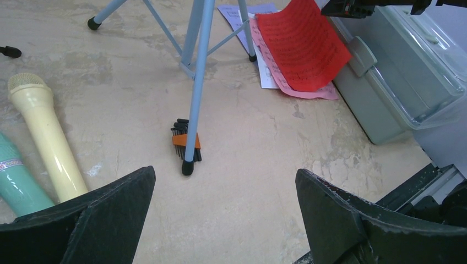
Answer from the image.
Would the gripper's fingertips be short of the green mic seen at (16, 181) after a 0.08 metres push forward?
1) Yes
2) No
2)
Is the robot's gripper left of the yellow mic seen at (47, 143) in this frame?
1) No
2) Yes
1)
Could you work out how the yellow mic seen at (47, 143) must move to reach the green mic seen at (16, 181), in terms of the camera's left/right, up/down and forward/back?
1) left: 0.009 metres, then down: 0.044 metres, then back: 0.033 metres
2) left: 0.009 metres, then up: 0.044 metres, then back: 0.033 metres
1)
